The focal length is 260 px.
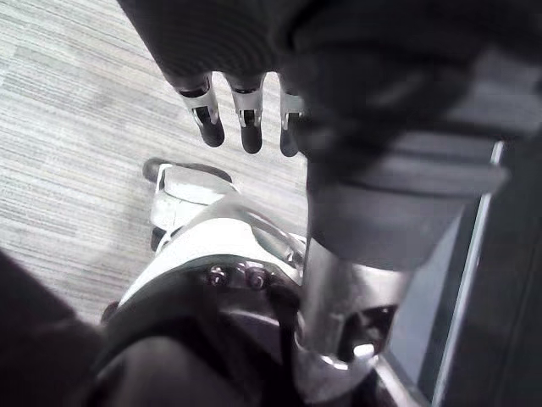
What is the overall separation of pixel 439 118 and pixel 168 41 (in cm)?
8.4

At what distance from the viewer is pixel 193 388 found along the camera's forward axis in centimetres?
8.3

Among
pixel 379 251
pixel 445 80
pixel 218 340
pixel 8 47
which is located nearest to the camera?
pixel 445 80

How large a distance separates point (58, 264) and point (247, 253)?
2.020 ft

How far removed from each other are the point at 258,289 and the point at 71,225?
617mm

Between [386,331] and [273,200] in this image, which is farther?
[273,200]

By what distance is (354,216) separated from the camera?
0.067 m

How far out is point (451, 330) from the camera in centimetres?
60.9

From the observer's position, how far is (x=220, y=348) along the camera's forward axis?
0.341 ft

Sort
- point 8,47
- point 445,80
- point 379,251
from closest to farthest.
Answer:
point 445,80, point 379,251, point 8,47

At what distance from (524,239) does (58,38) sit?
1.132 m

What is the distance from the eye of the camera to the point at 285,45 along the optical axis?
61 millimetres

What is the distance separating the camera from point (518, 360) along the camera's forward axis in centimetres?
55.3

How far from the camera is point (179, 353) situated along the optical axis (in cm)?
9.6

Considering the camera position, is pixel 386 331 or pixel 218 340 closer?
pixel 386 331

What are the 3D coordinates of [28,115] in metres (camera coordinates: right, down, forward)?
(-0.535, -0.205, 0.544)

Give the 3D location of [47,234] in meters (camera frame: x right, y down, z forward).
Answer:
(-0.497, 0.049, 0.552)

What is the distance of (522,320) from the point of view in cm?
56.9

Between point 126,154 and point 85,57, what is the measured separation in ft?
0.750

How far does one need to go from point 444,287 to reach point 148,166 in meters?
0.752

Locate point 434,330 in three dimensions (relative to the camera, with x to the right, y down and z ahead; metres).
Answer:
(0.371, 0.281, 0.607)

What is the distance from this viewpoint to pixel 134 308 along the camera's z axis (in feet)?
0.403
